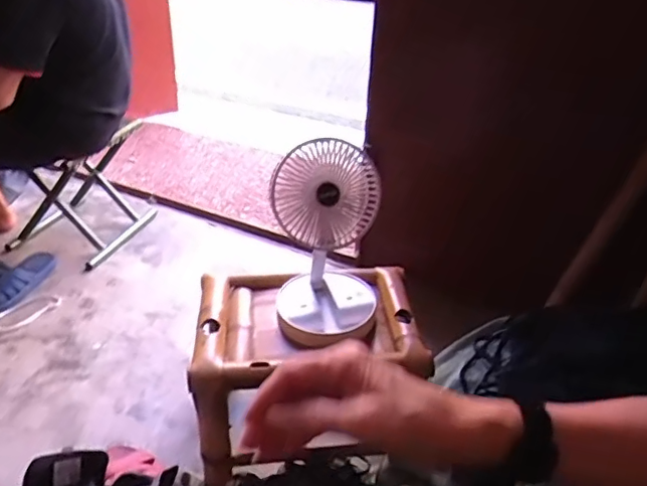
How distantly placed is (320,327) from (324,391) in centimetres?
53.8

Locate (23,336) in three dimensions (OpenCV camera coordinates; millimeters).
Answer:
(-652, 203, 1232)

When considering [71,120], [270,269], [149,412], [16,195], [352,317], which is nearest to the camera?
[352,317]

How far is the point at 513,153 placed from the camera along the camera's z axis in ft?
4.637

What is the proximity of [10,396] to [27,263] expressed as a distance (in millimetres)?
395

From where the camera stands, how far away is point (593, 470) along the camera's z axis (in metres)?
0.357

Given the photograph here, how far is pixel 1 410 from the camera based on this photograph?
106.9 cm

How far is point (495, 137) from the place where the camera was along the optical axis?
135.1cm

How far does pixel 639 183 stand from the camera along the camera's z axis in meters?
0.955

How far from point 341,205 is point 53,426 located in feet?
2.124

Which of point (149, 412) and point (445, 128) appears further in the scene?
point (445, 128)

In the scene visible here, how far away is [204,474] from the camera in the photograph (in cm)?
92.1

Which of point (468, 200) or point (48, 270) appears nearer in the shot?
point (48, 270)

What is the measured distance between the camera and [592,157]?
1413mm

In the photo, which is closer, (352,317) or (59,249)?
(352,317)

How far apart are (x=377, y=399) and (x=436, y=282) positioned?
5.190ft

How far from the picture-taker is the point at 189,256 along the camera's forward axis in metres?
1.569

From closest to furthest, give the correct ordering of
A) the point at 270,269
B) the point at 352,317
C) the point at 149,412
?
the point at 352,317
the point at 149,412
the point at 270,269

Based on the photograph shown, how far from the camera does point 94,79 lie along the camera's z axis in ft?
4.134

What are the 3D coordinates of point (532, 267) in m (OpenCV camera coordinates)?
(0.673, 0.077, 1.811)

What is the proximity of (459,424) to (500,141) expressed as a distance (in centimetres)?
112.8

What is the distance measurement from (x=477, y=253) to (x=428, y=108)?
2.158 feet

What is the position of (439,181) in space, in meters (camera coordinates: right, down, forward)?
(0.322, -0.170, 1.565)
